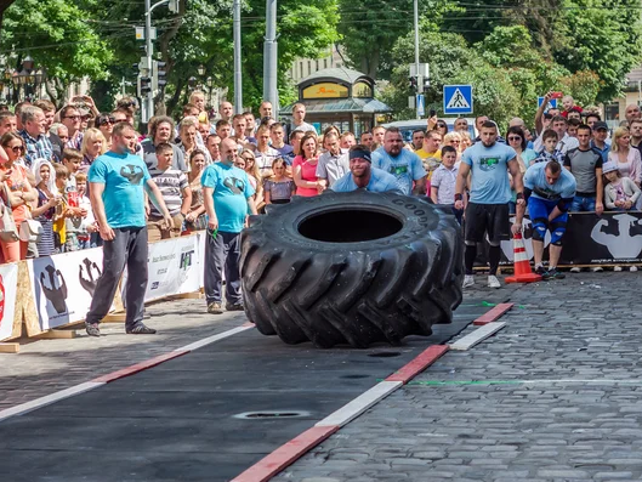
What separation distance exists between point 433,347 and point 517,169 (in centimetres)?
587

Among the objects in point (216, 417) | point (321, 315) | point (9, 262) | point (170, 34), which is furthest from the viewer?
point (170, 34)

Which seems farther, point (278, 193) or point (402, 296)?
point (278, 193)

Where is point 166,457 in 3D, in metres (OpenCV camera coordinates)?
(-0.77, 1.08, 7.50)

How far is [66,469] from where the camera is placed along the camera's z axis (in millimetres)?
7292

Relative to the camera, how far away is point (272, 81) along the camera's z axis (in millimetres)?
27763

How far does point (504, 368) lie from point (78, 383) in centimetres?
294

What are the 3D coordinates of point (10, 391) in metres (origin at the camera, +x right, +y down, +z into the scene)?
(-2.11, 1.02, 10.23)

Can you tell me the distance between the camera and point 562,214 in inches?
714

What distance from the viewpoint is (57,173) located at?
1508 cm

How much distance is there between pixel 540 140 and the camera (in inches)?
803

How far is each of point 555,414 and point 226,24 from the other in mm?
56282

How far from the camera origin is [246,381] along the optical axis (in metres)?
10.00

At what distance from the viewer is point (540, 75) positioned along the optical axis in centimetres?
7517

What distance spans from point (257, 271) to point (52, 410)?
9.21 feet

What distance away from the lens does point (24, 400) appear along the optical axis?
9.75 meters

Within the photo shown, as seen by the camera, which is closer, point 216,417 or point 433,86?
point 216,417

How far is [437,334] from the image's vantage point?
12.2 m

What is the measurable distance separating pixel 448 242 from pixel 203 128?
776 centimetres

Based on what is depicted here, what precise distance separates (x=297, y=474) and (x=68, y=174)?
884 cm

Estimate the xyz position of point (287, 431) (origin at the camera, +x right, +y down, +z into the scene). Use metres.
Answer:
(-0.18, 1.02, 8.05)

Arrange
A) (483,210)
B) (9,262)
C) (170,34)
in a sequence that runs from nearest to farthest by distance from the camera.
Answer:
(9,262) < (483,210) < (170,34)

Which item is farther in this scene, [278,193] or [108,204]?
[278,193]
